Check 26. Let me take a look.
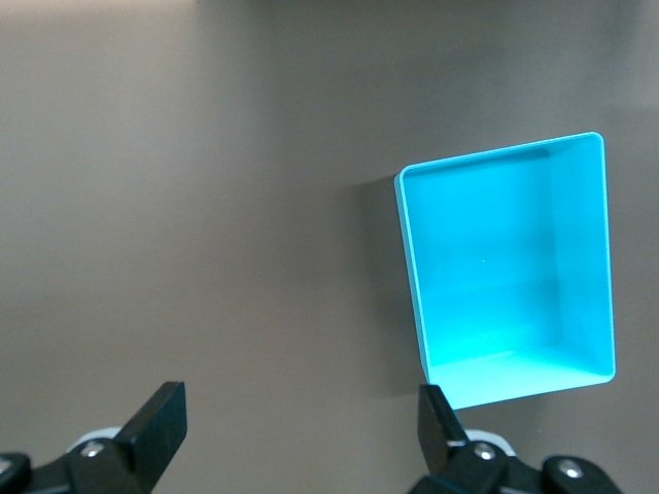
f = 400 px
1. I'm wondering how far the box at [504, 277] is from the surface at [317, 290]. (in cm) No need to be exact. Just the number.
27
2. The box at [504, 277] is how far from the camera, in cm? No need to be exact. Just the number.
58
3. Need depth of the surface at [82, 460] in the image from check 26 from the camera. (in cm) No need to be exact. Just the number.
10
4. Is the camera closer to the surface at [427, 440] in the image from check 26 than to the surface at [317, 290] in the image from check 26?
yes
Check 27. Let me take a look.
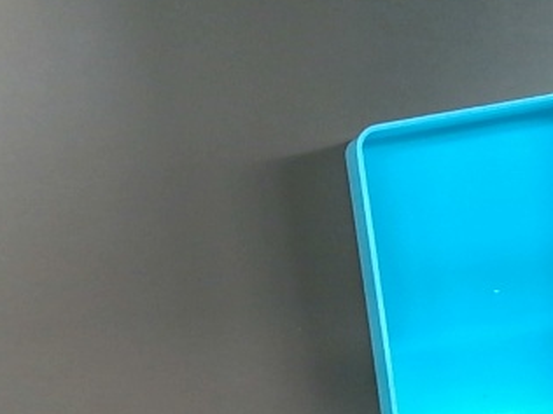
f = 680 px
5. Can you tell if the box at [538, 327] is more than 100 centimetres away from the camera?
no
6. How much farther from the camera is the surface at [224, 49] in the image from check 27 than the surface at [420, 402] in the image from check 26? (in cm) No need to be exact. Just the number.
40
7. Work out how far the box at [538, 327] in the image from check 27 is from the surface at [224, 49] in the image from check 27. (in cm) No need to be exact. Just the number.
35
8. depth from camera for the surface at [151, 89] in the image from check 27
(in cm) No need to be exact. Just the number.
55
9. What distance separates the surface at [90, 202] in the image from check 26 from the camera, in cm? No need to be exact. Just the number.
55
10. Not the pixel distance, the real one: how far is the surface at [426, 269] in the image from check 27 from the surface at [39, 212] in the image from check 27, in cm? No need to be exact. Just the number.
32
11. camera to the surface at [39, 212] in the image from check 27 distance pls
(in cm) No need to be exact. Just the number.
55
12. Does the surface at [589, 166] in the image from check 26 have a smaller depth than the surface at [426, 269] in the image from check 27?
yes
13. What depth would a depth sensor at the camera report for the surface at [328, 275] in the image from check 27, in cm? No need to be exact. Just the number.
57
